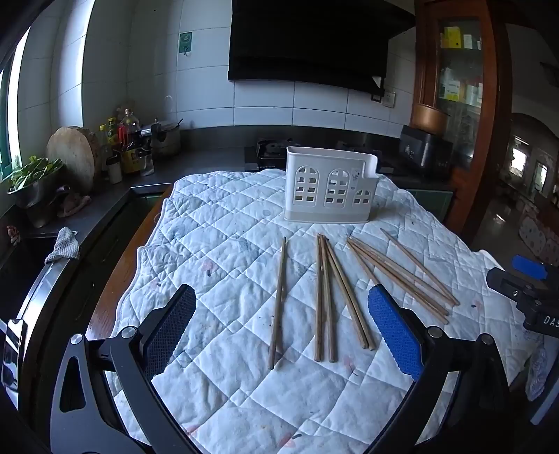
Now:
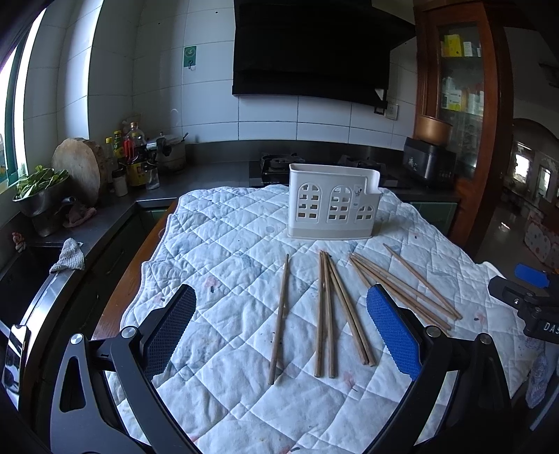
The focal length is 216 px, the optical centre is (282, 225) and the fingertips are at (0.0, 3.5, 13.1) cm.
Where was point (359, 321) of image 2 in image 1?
[358, 305]
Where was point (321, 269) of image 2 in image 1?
[318, 252]
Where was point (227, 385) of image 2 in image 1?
[227, 371]
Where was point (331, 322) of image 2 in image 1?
[329, 306]
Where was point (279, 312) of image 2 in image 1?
[277, 295]
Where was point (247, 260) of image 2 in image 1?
[243, 243]
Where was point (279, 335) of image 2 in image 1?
[278, 319]
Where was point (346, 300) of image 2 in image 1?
[344, 284]
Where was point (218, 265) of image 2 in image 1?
[214, 249]
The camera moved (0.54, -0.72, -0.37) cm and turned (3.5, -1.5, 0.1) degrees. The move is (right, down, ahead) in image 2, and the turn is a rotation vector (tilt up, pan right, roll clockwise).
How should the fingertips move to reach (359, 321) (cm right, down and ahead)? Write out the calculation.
Same point in image 1: (358, 305)
Lens distortion: too large to triangulate
Depth: about 26.2 cm
Right of the camera: about 10.6 cm
Down from the camera: about 13.1 cm
From the fingertips = (right, down, depth) - fingertips = (10.6, 13.1, 26.2) - (0.0, 3.5, 13.1) = (10.6, 9.6, 13.1) cm
Between the fingers? no
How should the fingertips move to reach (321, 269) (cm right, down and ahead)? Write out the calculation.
Same point in image 1: (318, 252)
Lens distortion: small
Without the rotation = (318, 252) rotated by (-3.5, 1.5, -0.1) degrees = (324, 266)
Disparity in x = 324 - 321 = 3 px, too small to triangulate
Depth: about 35.2 cm
Right of the camera: about 6.5 cm
Down from the camera: about 7.3 cm
From the fingertips = (right, down, depth) - fingertips = (6.5, 7.3, 35.2) - (0.0, 3.5, 13.1) = (6.5, 3.8, 22.1) cm
Between the fingers? no
